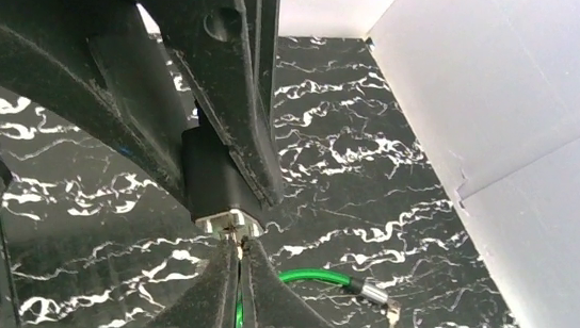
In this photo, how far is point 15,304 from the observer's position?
0.44 metres

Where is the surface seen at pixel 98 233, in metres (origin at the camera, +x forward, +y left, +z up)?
(0.512, 0.221, -0.081)

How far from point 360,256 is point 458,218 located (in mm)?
245

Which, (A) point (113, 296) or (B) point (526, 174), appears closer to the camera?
(A) point (113, 296)

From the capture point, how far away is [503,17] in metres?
0.77

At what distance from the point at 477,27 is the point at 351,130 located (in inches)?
10.41

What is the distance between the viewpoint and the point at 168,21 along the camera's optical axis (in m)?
0.10

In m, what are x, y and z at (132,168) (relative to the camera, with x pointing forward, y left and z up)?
(0.574, 0.201, -0.006)

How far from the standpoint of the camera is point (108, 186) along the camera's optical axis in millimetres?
546

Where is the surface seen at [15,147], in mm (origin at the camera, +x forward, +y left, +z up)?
(514, 322, 20)

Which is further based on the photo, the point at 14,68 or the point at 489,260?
the point at 489,260

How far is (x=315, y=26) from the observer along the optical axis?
0.89 meters

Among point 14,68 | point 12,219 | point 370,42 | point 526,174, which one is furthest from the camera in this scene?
point 370,42

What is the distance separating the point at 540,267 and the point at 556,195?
122 millimetres

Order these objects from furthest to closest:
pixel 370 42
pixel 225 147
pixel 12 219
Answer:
pixel 370 42 → pixel 12 219 → pixel 225 147

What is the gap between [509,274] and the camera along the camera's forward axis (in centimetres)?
80.3

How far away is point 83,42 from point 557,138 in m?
0.76

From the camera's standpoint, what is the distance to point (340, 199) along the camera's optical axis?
0.72 meters

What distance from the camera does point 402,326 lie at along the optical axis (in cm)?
65.8

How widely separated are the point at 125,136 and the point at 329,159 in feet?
2.10

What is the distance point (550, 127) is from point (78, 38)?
0.76 meters

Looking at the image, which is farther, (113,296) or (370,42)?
(370,42)

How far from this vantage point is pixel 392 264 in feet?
2.32
